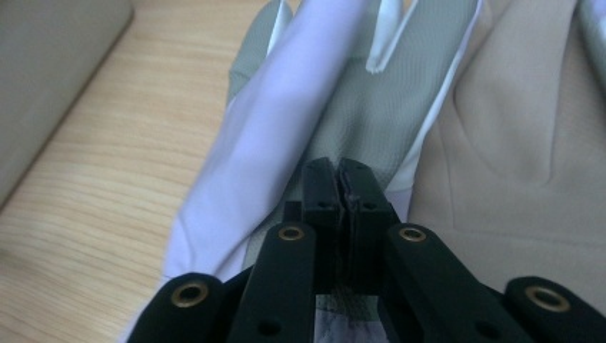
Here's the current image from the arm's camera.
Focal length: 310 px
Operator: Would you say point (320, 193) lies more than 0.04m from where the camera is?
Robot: Yep.
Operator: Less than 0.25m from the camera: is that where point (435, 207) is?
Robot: Yep.
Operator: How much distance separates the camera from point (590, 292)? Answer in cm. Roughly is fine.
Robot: ~11cm.
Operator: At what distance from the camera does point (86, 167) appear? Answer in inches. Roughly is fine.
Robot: ~8in.
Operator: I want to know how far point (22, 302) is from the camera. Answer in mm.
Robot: ~166mm.
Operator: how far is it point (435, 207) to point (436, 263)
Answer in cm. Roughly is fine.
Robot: ~7cm.
